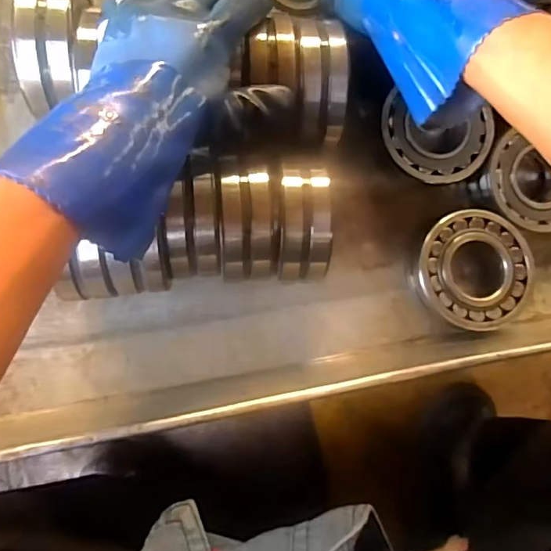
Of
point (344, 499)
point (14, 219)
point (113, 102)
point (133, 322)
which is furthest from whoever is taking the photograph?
point (344, 499)

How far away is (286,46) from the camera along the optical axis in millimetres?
378

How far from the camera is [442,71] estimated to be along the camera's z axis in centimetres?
32.5

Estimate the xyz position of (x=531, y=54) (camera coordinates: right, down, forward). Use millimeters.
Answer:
(149, -130, 273)

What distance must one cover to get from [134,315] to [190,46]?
264 mm

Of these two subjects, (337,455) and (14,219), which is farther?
(337,455)

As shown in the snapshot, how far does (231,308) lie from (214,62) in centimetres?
24.9

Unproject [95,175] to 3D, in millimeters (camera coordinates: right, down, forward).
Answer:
(-102, -59, 283)

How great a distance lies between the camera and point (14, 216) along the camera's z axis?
261 mm

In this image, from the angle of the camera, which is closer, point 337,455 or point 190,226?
point 190,226

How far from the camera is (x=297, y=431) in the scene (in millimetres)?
657

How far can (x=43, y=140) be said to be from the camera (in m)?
0.280

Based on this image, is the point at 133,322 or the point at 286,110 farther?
the point at 133,322

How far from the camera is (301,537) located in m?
0.283

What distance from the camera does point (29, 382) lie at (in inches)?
19.21

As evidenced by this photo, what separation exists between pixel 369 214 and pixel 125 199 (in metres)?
0.289

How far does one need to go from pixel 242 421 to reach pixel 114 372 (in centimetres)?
22.2

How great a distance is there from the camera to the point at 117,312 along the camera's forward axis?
1.591 ft

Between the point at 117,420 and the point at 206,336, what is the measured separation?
0.110 m

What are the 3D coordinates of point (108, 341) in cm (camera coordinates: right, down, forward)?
(-15.7, 5.8, 48.8)

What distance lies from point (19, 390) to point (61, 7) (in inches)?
13.42

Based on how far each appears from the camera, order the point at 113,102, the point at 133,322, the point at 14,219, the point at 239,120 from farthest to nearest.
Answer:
the point at 133,322
the point at 239,120
the point at 113,102
the point at 14,219

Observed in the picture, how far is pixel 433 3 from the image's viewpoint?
315 mm
